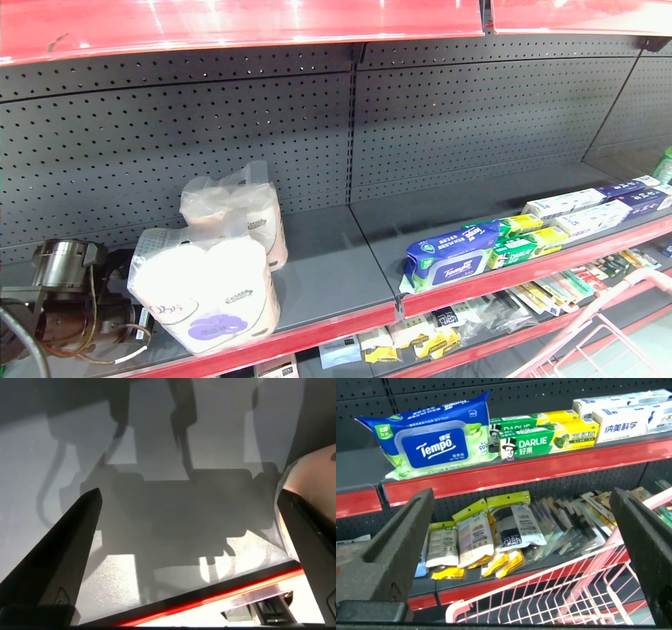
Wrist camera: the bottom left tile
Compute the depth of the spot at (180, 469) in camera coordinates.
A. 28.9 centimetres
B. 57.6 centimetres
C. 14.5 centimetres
C.
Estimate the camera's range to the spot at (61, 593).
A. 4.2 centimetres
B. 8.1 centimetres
B.
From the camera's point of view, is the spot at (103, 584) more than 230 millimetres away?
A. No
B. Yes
A.
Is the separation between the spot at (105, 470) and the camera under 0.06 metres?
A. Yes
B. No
B.
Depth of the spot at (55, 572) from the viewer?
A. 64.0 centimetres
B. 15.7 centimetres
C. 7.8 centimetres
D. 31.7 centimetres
C.
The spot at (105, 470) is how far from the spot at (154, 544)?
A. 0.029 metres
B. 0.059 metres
B.
